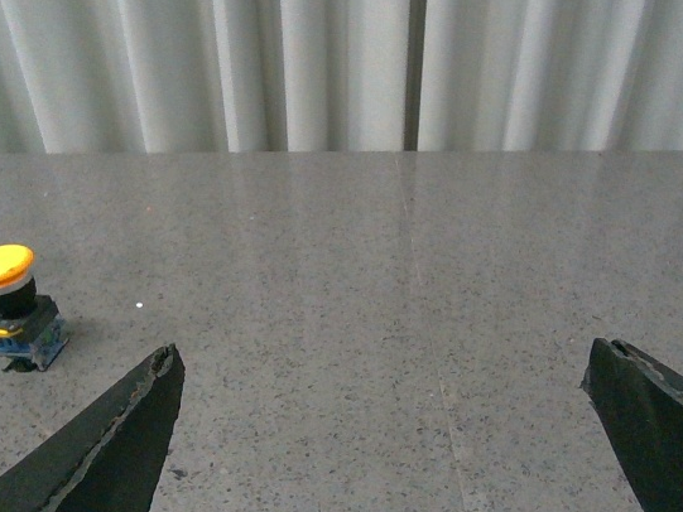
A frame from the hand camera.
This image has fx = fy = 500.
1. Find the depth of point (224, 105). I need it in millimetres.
Around 669mm.
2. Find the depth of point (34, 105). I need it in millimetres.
Around 665mm.
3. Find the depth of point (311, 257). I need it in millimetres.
Around 441mm.
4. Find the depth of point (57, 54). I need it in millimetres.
Around 638mm.
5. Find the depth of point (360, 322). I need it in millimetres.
Around 365mm.
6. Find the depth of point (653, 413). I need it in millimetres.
Around 84mm.
